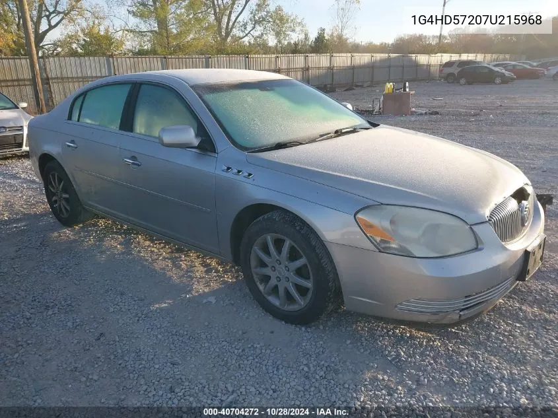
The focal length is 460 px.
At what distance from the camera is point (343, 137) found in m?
3.62

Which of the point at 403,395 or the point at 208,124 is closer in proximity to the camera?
the point at 403,395

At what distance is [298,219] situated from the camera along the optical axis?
9.30 ft

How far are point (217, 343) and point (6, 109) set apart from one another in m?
8.87

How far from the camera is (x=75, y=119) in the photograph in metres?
4.62

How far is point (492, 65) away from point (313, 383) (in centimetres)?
3696

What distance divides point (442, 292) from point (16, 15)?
33.4 m

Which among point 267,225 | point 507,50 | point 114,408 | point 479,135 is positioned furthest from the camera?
point 507,50

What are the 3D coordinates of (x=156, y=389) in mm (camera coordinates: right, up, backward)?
(-669, -981, -2479)

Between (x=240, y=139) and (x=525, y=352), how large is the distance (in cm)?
226

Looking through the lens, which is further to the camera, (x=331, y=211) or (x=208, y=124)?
(x=208, y=124)

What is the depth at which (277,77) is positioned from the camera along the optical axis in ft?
14.1

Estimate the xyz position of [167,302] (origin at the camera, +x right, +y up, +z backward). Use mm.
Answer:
(-835, -697, -3406)

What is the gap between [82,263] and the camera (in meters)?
4.14

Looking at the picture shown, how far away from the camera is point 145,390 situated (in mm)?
2467

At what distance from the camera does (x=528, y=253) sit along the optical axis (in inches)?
108

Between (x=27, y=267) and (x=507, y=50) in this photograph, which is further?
(x=507, y=50)

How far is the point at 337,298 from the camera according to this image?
9.34ft

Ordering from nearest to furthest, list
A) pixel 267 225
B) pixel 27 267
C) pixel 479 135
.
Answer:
pixel 267 225 → pixel 27 267 → pixel 479 135

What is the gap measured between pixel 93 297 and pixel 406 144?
269cm

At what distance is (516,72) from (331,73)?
14.6 metres

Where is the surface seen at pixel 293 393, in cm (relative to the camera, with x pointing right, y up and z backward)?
(8, -98, -241)

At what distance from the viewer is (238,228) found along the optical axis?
324 centimetres
